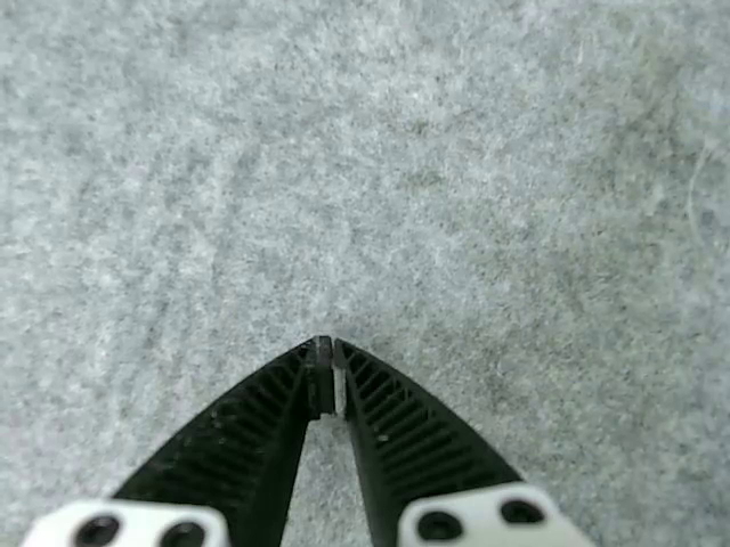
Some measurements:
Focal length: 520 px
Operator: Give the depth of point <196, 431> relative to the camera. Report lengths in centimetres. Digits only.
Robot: 9.5
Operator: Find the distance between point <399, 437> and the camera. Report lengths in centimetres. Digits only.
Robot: 9.4
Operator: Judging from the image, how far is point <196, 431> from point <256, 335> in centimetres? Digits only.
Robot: 4.1
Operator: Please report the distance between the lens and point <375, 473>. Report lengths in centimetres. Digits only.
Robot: 8.6
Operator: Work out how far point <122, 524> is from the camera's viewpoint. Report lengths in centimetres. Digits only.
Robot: 7.1
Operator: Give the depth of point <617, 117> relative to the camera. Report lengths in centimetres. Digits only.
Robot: 13.4
